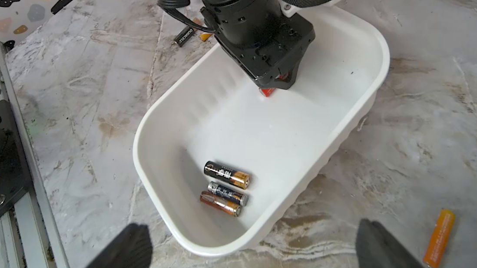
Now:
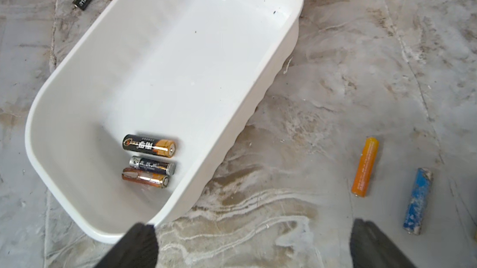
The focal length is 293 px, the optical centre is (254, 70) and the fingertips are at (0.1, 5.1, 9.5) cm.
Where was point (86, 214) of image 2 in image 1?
[179, 226]
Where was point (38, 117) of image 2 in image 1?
[144, 132]
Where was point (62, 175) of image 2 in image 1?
[159, 187]
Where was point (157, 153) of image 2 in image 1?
[233, 183]
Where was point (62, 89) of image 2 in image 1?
[164, 112]
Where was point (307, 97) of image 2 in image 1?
[380, 157]
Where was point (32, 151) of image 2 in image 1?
[138, 161]
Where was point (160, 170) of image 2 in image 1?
[234, 200]
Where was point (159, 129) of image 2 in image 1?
[236, 161]
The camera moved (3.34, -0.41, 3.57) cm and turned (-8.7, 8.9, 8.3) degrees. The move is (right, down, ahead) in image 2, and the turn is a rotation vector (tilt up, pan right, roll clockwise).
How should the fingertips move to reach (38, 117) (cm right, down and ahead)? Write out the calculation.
Match in image 1: (144, 132)
Lens distortion: small
Without the rotation = (144, 132) rotated by (8.7, -8.9, -8.3) degrees = (100, 109)
Disparity in x = 100 - 38 = 62 px
Pixels from centre = 100 - 254 = -154 px
Depth = (focal length * move right - pixels from centre * move ahead) / disparity = (293 * 3.34 - (-154) * 3.57) / 62 = (978.62 - (-549.78)) / 62 = 1528.4 / 62 = 24.7 cm
Right of the camera ≈ -18.3 cm
Down from the camera ≈ 3.7 cm
From the fingertips = (right, down, depth) - fingertips = (-18.3, 3.7, 24.7) - (0.1, 5.1, 9.5) = (-18.4, -1.4, 15.2) cm
Between the fingers? no
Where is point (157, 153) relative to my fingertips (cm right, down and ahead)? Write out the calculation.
Match in image 1: (233, 183)
Lens distortion: small
Without the rotation = (233, 183) rotated by (8.7, -8.9, -8.3) degrees = (202, 141)
Disparity in x = 202 - 157 = 45 px
Pixels from centre = 202 - 254 = -52 px
Depth = (focal length * move right - pixels from centre * move ahead) / disparity = (293 * 3.34 - (-52) * 3.57) / 45 = (978.62 - (-185.64)) / 45 = 1164.26 / 45 = 25.9 cm
Right of the camera ≈ -8.6 cm
Down from the camera ≈ 6.8 cm
From the fingertips = (right, down, depth) - fingertips = (-8.6, 6.8, 25.9) - (0.1, 5.1, 9.5) = (-8.7, 1.7, 16.4) cm
Between the fingers? no
